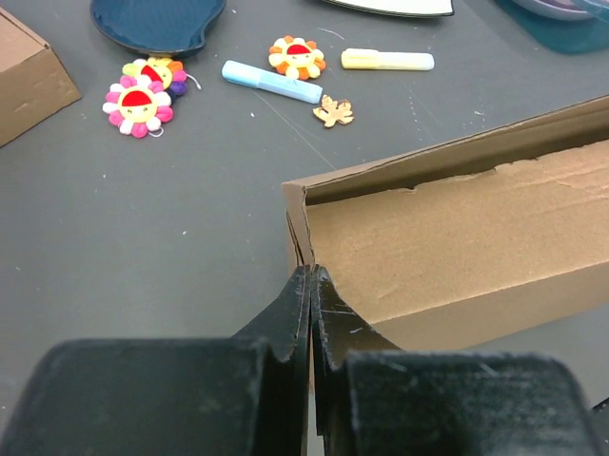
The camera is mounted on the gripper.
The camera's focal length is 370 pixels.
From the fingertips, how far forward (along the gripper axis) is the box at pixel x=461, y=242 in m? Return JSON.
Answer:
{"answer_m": 0.024}
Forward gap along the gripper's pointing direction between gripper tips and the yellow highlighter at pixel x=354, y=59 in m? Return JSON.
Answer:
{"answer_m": 0.373}
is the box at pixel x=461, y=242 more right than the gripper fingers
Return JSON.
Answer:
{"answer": true}
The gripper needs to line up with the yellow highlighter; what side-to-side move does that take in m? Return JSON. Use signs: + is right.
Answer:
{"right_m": 0.051}
